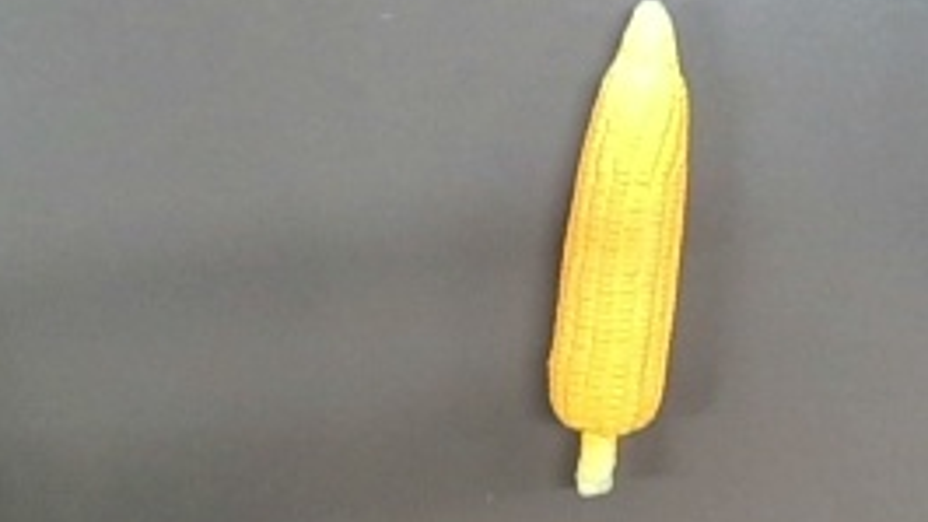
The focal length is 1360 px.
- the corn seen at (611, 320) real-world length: 21 cm
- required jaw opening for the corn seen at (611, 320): 5 cm
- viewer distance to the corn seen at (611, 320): 55 cm
